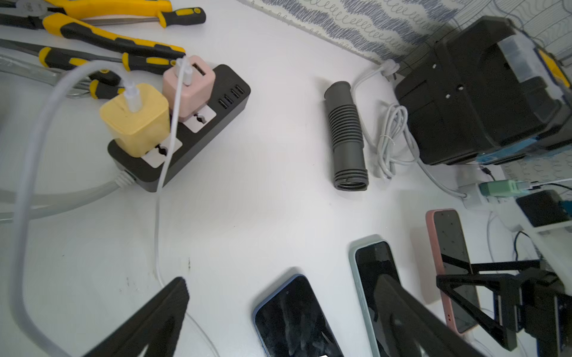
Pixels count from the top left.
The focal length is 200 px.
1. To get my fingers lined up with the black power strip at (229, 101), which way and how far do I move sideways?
0.059 meters to the left
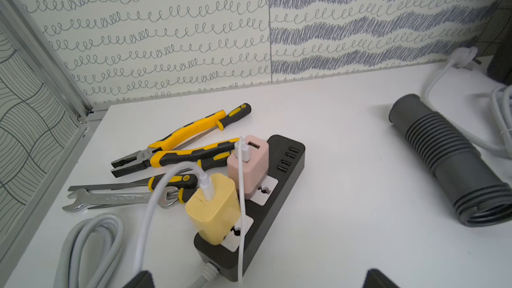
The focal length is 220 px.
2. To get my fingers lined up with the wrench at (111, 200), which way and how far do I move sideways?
0.174 meters to the left
